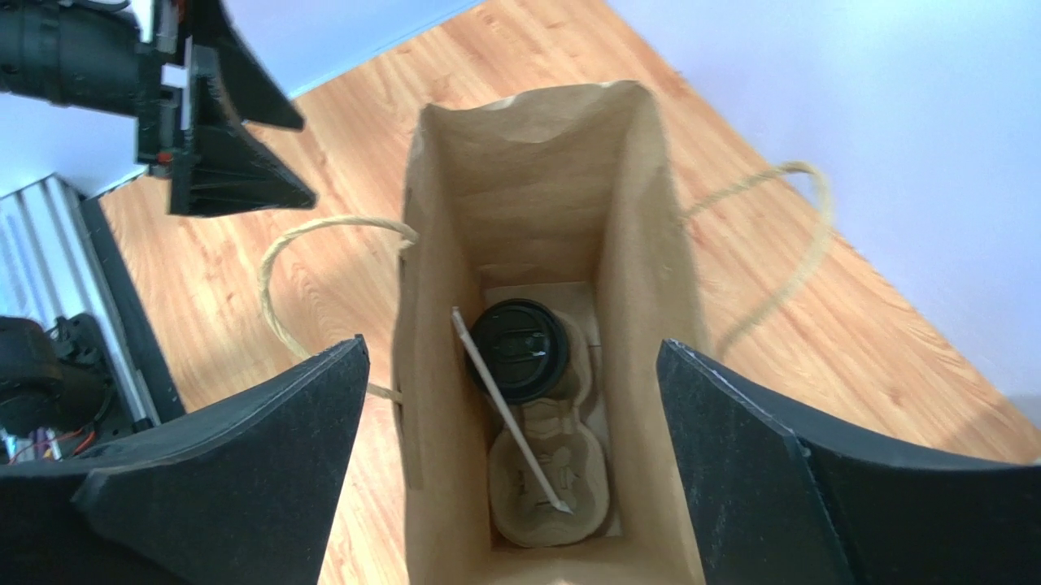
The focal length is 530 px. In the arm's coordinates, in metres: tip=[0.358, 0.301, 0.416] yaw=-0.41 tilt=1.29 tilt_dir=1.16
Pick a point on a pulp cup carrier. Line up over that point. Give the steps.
Pulp cup carrier: pixel (553, 469)
Spot straight below the gripper: (517, 465)
Offset right in the picture ≈ 0.033 m
Offset up in the picture ≈ -0.003 m
Picture right, in the arm's axes = (cos(yaw), sin(yaw)) = (cos(-0.41), sin(-0.41)) = (0.917, -0.399)
Picture up, in the arm's axes = (-sin(yaw), cos(yaw)) = (0.399, 0.917)
Move = offset right × picture right + offset up × picture up = 0.033 × (0.917, -0.399) + (-0.003) × (0.399, 0.917) = (0.029, -0.016) m
Target = tip + move = (0.358, 0.301) + (0.029, -0.016) = (0.387, 0.285) m
Distance to move = √(0.029² + (-0.016)²) = 0.033 m
Already lined up (within 0.02 m)? 0.033 ≥ 0.02, so no
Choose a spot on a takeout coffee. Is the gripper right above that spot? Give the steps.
Takeout coffee: pixel (522, 348)
Spot straight below the gripper: (517, 465)
Offset right in the picture ≈ 0.006 m
Offset up in the picture ≈ 0.087 m
Picture right, in the arm's axes = (cos(yaw), sin(yaw)) = (cos(-0.41), sin(-0.41)) = (0.917, -0.399)
Picture up, in the arm's axes = (-sin(yaw), cos(yaw)) = (0.399, 0.917)
Move = offset right × picture right + offset up × picture up = 0.006 × (0.917, -0.399) + 0.087 × (0.399, 0.917) = (0.040, 0.077) m
Target = tip + move = (0.358, 0.301) + (0.040, 0.077) = (0.398, 0.378) m
Distance to move = √(0.040² + 0.077²) = 0.087 m
Lined up (within 0.02 m)? 0.087 ≥ 0.02, so no
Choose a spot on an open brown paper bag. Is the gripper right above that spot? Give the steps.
Open brown paper bag: pixel (537, 208)
Spot straight below the gripper: (517, 465)
Offset right in the picture ≈ 0.018 m
Offset up in the picture ≈ 0.181 m
Picture right, in the arm's axes = (cos(yaw), sin(yaw)) = (cos(-0.41), sin(-0.41)) = (0.917, -0.399)
Picture up, in the arm's axes = (-sin(yaw), cos(yaw)) = (0.399, 0.917)
Move = offset right × picture right + offset up × picture up = 0.018 × (0.917, -0.399) + 0.181 × (0.399, 0.917) = (0.089, 0.159) m
Target = tip + move = (0.358, 0.301) + (0.089, 0.159) = (0.447, 0.460) m
Distance to move = √(0.089² + 0.159²) = 0.182 m
Lined up (within 0.02 m)? 0.182 ≥ 0.02, so no
